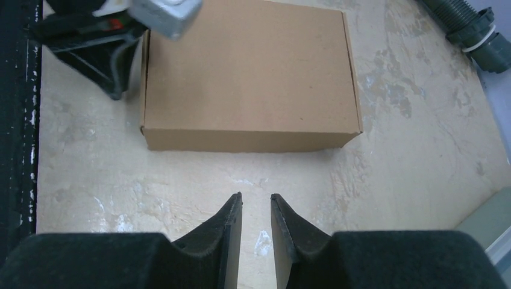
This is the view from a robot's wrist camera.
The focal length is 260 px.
end effector tip to the brown cardboard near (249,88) distance	0.184 m.
